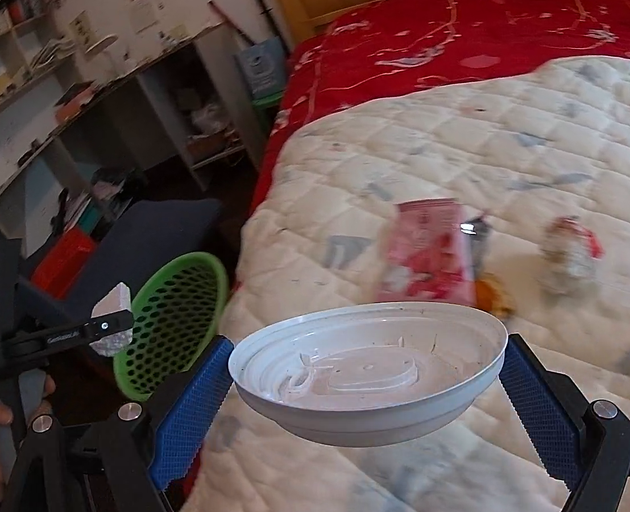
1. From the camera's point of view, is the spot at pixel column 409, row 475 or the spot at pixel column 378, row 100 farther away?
the spot at pixel column 378, row 100
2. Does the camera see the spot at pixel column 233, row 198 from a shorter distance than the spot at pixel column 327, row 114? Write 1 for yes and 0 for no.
0
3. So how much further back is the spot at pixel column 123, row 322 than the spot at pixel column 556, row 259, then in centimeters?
8.4 centimetres
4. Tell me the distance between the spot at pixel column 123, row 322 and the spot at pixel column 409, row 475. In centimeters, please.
26.8 centimetres
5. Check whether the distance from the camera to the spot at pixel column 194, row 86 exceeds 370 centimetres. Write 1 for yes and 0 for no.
0
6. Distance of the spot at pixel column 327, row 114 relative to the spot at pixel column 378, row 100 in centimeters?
11.6 centimetres
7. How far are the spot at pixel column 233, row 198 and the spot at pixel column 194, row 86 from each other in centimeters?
63.7 centimetres
